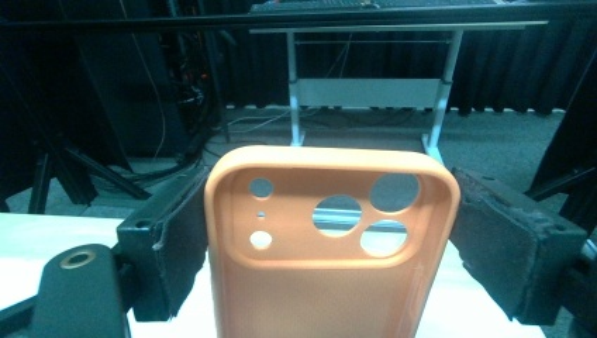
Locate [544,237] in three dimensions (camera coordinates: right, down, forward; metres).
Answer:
(0.051, 0.014, 0.063)

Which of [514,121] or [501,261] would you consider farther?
[514,121]

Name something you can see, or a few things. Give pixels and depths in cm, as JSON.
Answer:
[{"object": "orange phone case", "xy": [331, 280], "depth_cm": 9.7}]

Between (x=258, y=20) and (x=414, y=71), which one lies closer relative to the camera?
(x=258, y=20)

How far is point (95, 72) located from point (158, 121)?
34.0 centimetres

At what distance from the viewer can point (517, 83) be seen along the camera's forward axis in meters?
1.929

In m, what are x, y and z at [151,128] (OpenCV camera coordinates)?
(-0.699, -0.187, 1.453)

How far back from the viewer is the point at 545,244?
6.3 cm

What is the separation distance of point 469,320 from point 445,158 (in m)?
1.521

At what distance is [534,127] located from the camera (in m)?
1.888

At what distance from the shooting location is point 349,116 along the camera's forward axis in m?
2.100

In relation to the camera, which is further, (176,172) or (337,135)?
(337,135)

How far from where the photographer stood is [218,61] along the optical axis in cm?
143.6

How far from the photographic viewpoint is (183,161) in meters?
1.688

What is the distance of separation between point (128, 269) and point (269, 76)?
2.137 meters

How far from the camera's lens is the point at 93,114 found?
1243mm

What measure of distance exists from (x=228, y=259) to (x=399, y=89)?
5.433ft

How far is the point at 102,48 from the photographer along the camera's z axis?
1.132 metres
